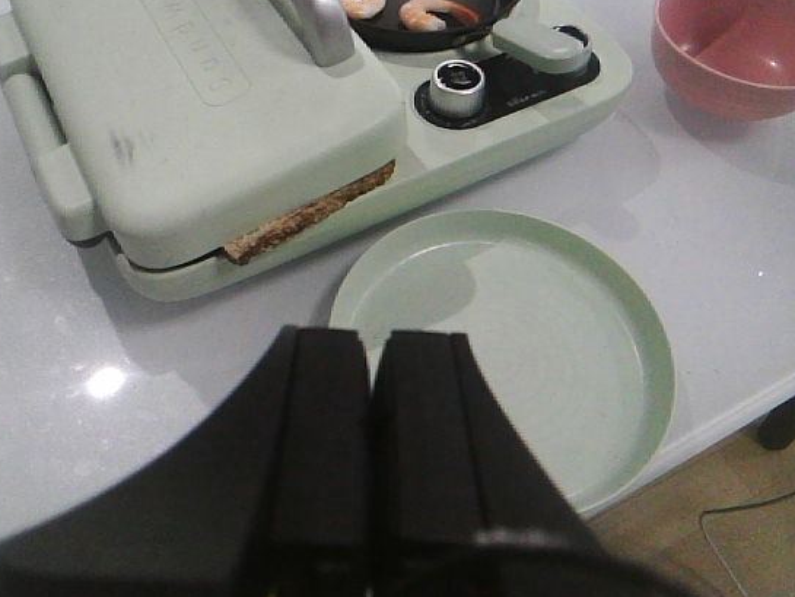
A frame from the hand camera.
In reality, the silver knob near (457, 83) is 3.2cm wide.
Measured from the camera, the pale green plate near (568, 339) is 40.5cm away.
